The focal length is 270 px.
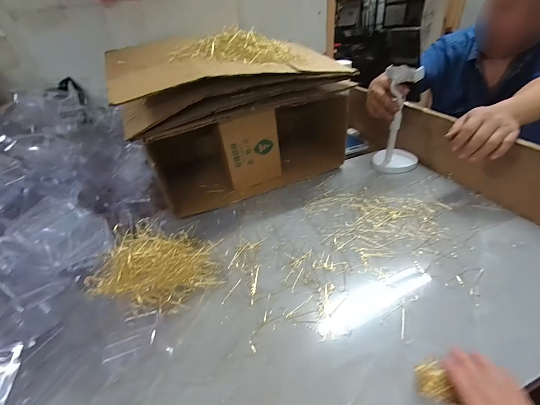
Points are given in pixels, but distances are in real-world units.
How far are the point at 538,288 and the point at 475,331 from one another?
150 mm

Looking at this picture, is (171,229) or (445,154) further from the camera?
(445,154)

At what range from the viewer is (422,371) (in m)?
0.342

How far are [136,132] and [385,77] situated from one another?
0.614 meters

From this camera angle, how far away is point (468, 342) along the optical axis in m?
0.380

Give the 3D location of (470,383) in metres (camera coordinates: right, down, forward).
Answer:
(0.230, 0.208, 0.308)

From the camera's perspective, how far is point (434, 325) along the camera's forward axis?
40.0cm

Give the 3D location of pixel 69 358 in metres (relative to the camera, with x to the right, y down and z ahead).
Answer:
(-0.299, 0.232, 0.399)

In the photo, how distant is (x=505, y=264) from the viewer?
473 millimetres

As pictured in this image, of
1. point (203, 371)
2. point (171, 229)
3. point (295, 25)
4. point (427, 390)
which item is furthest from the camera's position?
point (295, 25)

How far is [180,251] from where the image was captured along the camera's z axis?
479 millimetres

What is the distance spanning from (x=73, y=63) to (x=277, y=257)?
0.864 meters

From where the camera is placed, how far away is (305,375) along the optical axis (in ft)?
1.186

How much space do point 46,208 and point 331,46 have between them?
1.102 metres

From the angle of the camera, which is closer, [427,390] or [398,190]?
[427,390]

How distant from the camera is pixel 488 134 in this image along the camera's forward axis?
0.546 m

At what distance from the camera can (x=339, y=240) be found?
56.0cm

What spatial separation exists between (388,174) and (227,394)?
2.155 feet

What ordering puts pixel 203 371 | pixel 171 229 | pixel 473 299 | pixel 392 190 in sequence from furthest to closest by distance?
pixel 392 190, pixel 171 229, pixel 473 299, pixel 203 371

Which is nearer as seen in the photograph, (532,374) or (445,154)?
(532,374)

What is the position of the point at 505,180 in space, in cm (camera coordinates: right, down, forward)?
(51.8, -4.9, 59.0)

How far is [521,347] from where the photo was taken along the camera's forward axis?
374 millimetres

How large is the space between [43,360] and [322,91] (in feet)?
2.334
